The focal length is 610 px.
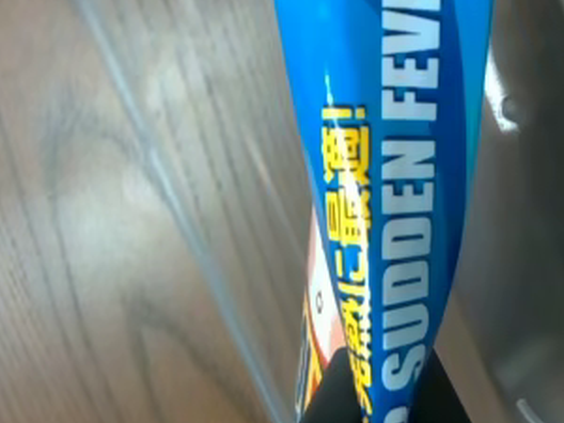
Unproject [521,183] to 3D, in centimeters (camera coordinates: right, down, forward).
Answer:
(9.4, -1.1, 22.8)

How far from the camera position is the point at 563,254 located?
0.229 m

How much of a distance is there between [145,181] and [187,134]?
3.0 cm

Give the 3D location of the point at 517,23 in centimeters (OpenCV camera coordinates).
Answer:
(8.8, -7.1, 21.4)

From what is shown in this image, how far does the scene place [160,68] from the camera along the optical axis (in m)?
0.267

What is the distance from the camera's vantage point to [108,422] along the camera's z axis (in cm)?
32.4

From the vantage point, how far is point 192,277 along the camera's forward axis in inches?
11.31

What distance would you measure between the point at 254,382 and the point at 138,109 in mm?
133

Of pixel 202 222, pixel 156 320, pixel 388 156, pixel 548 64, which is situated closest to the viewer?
pixel 388 156

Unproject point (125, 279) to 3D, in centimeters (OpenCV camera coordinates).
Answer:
(-7.0, 3.0, 29.9)

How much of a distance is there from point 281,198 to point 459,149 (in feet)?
0.651

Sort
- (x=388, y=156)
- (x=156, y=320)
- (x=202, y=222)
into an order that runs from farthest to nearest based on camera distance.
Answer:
(x=156, y=320) > (x=202, y=222) > (x=388, y=156)

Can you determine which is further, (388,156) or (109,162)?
(109,162)

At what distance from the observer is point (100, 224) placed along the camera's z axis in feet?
0.972

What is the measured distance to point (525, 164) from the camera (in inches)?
8.88

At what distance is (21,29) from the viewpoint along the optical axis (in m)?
0.285

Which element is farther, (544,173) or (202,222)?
(202,222)

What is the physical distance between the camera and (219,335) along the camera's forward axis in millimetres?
290

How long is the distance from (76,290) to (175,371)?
0.061 m

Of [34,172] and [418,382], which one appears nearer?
[418,382]

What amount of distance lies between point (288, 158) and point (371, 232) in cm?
19.4

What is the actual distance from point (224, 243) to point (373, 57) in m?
0.219

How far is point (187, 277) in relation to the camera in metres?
0.288
